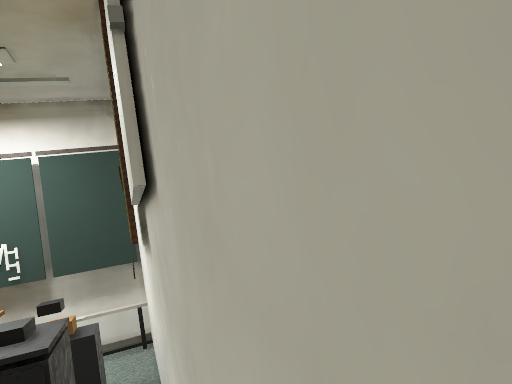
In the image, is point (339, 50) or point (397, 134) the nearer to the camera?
point (397, 134)

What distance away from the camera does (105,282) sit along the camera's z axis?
4.508 m

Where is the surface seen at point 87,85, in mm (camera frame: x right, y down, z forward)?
(-2016, -1274, 4188)

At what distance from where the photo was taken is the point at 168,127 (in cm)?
58.6

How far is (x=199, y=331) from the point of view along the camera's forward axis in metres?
0.562

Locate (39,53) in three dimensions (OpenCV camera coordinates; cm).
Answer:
(-204.8, -131.0, 331.1)

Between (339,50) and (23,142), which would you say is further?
(23,142)

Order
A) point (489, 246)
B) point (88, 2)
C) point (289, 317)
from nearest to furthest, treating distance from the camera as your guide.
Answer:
point (489, 246) → point (289, 317) → point (88, 2)

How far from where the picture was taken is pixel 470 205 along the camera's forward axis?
9.0 centimetres

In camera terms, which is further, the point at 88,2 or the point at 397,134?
the point at 88,2

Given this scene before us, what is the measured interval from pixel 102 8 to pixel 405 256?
7.146 ft

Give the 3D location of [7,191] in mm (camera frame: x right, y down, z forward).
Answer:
(-2882, -6, 4060)

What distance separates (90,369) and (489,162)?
137.97 inches

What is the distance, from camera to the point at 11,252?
400.5cm

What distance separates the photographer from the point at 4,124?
430.0cm

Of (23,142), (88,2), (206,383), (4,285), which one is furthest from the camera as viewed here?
(23,142)

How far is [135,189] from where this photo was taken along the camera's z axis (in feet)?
3.536

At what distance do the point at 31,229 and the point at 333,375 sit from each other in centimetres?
476.8

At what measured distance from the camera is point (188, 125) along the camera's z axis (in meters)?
0.423

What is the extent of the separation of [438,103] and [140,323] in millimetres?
4727

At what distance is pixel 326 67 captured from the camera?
141 mm

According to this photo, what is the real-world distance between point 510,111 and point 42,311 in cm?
362.3

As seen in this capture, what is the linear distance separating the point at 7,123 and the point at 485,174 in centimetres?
531.9
